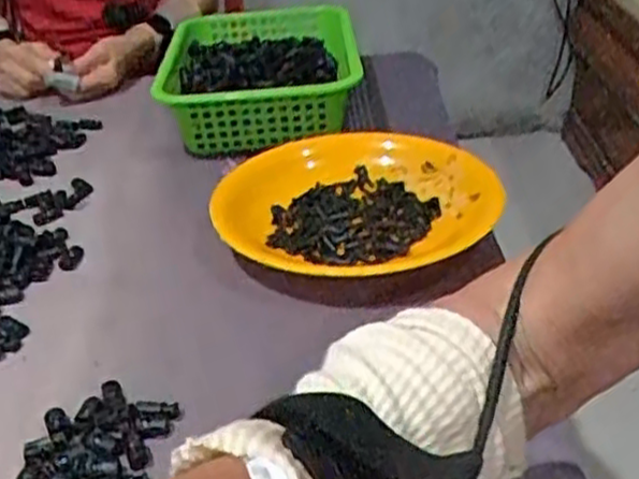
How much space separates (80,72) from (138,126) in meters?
0.178

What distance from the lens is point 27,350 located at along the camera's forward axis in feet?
1.916

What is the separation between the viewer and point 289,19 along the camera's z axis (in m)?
1.057

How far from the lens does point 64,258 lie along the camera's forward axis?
0.691m

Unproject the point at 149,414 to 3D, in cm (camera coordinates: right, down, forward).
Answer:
(-10.9, 11.2, 50.1)

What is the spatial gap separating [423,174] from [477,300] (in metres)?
0.428

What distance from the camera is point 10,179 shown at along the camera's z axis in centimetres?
82.3

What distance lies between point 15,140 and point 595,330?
0.776 meters

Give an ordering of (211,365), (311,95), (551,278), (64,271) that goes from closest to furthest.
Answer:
(551,278) → (211,365) → (64,271) → (311,95)

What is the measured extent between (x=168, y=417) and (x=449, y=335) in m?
0.256

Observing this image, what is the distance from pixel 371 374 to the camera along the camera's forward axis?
0.937ft

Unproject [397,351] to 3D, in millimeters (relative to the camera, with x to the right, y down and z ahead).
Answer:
(30, 43, 303)

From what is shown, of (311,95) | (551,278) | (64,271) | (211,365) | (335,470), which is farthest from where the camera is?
(311,95)

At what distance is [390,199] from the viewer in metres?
0.736

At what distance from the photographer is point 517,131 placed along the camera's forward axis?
2.070 meters

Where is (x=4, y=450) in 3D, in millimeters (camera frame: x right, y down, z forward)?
(-199, 134, 493)

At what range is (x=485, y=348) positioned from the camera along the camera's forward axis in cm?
31.6

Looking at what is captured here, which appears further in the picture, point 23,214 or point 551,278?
point 23,214

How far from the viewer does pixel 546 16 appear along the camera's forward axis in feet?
6.463

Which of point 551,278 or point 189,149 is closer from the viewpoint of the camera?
point 551,278

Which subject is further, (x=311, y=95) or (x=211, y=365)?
(x=311, y=95)

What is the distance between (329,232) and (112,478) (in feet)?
0.986

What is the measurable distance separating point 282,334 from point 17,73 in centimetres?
64.0
